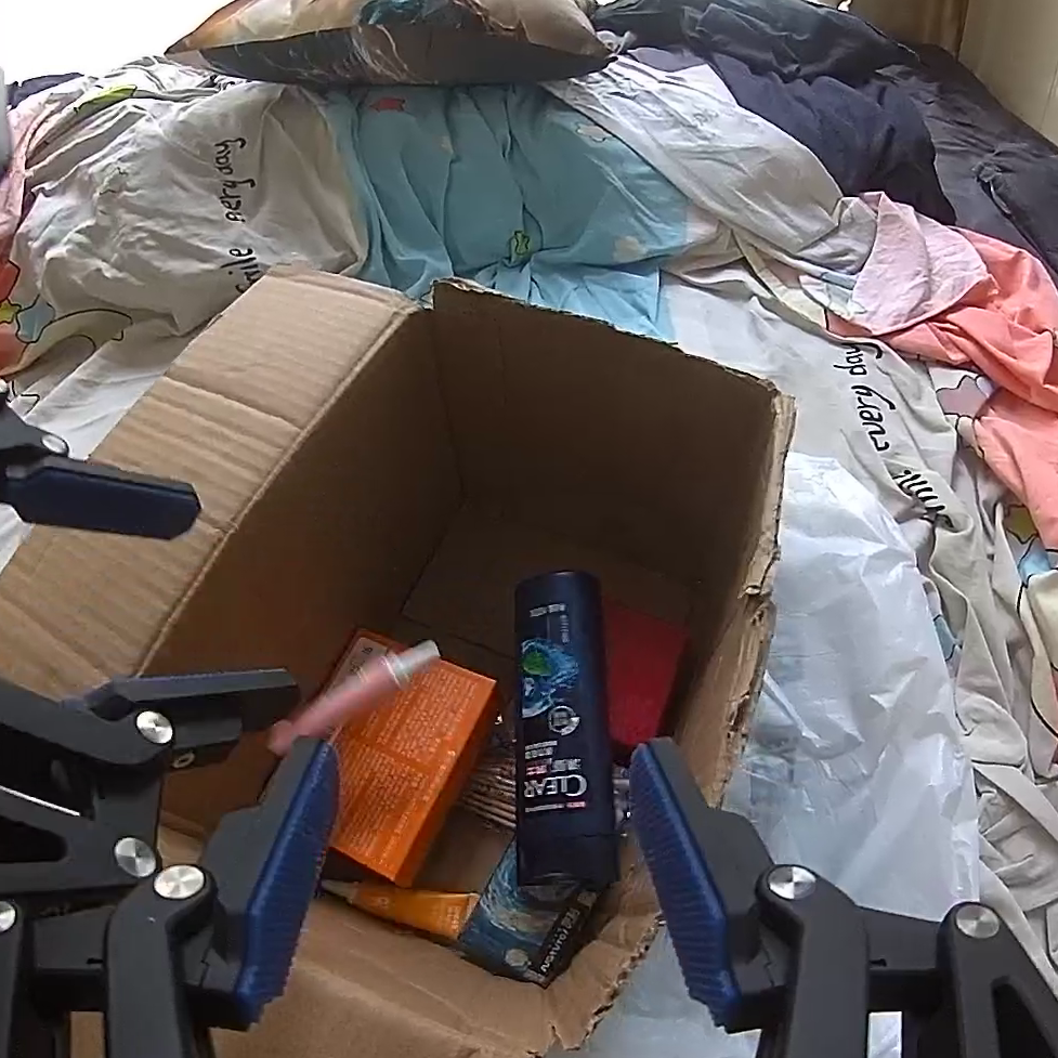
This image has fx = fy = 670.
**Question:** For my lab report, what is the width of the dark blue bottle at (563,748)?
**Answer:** 3.8 cm

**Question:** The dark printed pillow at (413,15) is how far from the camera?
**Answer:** 41.1 cm

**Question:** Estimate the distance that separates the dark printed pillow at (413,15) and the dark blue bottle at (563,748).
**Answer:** 57.6 cm

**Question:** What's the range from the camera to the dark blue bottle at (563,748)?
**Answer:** 26.5 cm

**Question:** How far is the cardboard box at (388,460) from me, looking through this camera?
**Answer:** 29.8 cm

